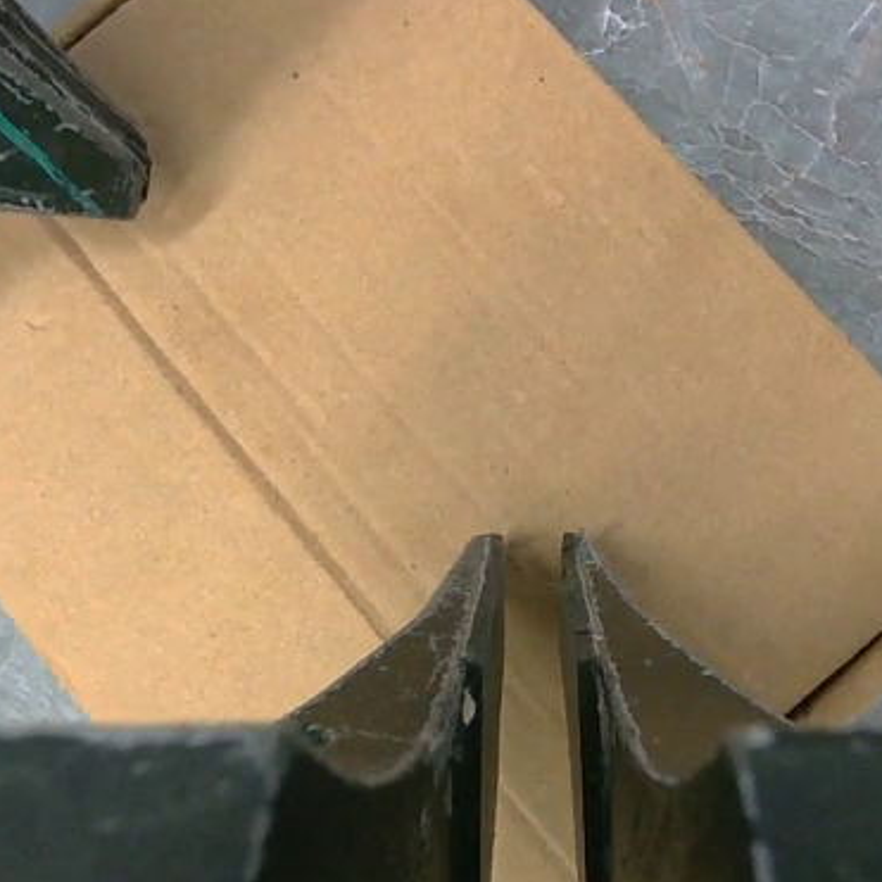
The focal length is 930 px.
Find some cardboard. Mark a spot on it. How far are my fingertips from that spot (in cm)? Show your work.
Where the fingertips would meet: pixel (528, 562), depth ≈ 14.9 cm
Cardboard: pixel (417, 305), depth ≈ 15.7 cm
Ahead = object depth - fingertip depth = 15.7 - 14.9 = 0.8 cm
Right of the fingertips ≈ -1.9 cm
Down from the fingertips ≈ -4.2 cm
Total distance = √(ahead² + right² + down²) = √(0.8² + (-1.9)² + (-4.2)²) = 4.7 cm
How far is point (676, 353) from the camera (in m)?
0.153
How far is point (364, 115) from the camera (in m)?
0.161
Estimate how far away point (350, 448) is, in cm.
15.6
